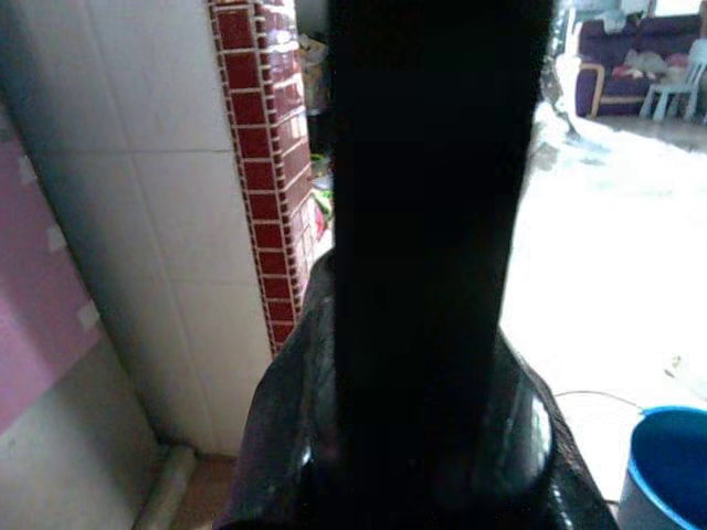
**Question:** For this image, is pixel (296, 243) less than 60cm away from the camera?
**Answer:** no

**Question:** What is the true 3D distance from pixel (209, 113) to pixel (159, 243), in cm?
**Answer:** approximately 26.0cm

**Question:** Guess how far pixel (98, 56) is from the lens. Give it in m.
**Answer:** approximately 0.638m

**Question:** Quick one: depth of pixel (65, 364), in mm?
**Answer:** approximately 675mm

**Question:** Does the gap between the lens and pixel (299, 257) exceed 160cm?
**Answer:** no

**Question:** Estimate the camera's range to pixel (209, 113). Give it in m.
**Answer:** approximately 0.652m

